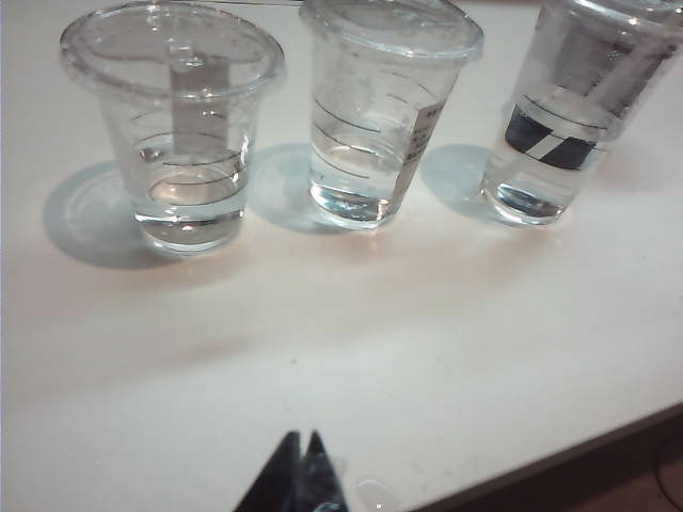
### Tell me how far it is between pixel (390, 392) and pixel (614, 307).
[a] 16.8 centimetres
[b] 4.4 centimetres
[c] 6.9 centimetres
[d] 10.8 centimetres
a

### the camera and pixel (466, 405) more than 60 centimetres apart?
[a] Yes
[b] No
b

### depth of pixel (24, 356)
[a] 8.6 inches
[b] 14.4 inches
a

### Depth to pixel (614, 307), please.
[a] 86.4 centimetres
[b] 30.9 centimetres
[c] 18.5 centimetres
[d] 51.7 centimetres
b

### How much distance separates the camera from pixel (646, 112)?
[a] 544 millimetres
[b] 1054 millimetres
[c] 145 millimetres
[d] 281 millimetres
a

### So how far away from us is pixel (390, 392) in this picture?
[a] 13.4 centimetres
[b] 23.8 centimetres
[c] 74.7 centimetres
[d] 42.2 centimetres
b

